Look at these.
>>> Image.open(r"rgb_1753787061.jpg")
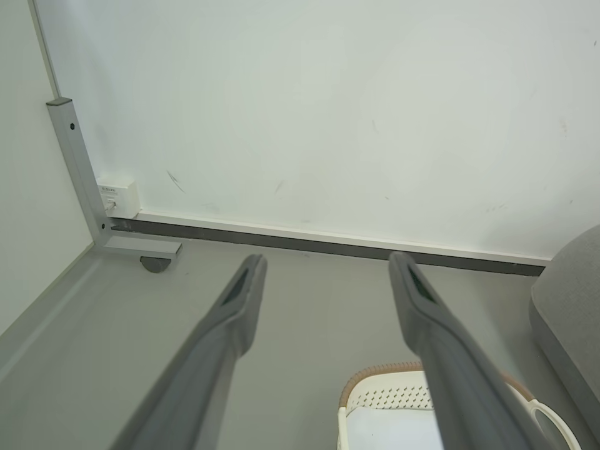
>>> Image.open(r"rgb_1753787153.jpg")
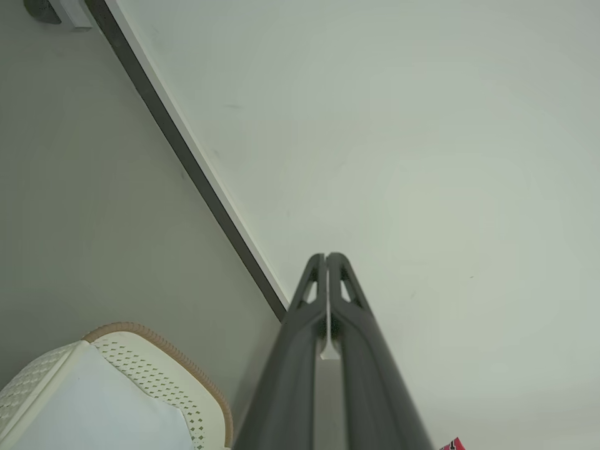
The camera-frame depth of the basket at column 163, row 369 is 456 millimetres.
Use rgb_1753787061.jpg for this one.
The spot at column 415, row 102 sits 659 millimetres from the camera.
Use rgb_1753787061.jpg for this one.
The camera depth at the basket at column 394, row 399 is 467 millimetres.
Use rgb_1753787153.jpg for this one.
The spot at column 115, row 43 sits 677 millimetres from the camera.
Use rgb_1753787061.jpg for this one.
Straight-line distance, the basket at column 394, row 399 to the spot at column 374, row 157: 518 millimetres.
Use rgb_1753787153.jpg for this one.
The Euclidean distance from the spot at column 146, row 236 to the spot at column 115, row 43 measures 420 millimetres.
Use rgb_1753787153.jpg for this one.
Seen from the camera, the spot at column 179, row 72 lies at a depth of 691 millimetres.
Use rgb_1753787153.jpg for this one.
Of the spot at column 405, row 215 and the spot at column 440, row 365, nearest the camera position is the spot at column 405, row 215.
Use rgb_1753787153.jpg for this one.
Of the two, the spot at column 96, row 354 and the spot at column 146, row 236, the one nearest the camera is the spot at column 96, row 354.
